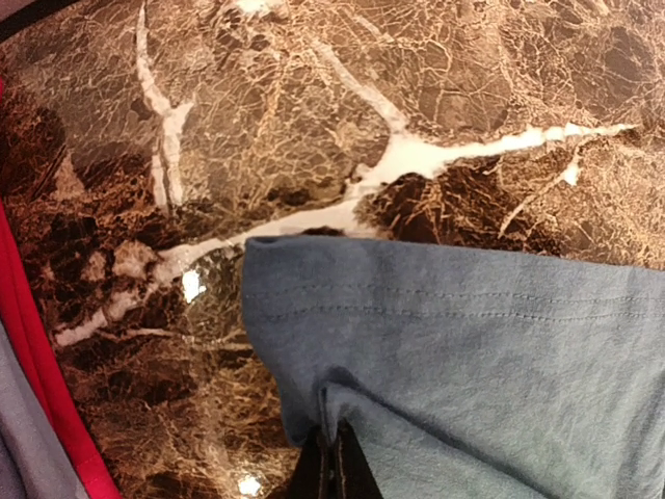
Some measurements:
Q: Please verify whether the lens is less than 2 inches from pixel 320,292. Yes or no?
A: no
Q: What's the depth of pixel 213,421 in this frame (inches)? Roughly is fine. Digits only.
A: 4
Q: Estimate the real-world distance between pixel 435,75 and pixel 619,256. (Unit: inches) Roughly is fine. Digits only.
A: 4
